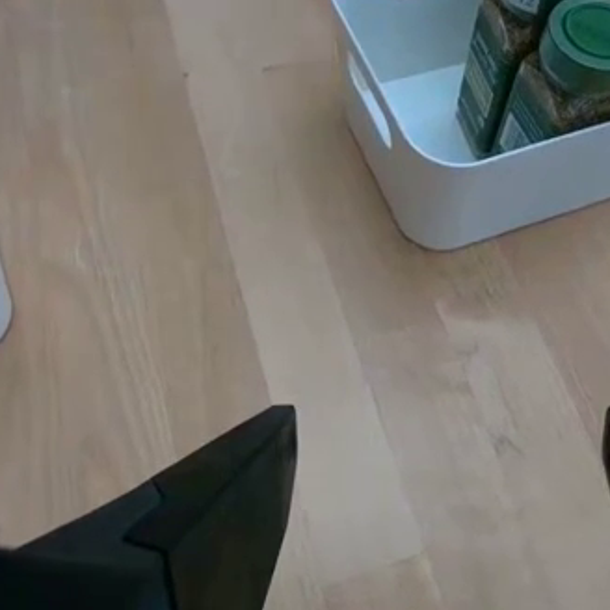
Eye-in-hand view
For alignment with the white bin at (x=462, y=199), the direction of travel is right.
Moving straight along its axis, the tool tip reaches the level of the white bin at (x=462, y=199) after 19 cm.
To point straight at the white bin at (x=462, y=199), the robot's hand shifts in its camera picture up.
